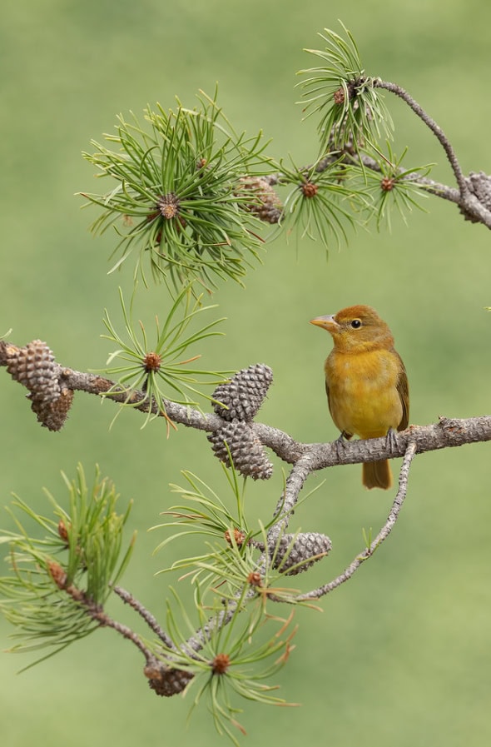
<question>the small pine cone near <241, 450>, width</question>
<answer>I'd estimate 1.1 inches.</answer>
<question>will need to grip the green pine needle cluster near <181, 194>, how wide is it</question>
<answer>Best guess: 5.1 inches.</answer>
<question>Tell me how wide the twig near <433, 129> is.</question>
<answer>Approximately 0.2 inches.</answer>
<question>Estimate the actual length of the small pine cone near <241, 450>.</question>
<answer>Somewhere around 1.8 inches.</answer>
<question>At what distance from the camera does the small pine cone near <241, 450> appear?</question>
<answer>Close to 36.9 inches.</answer>
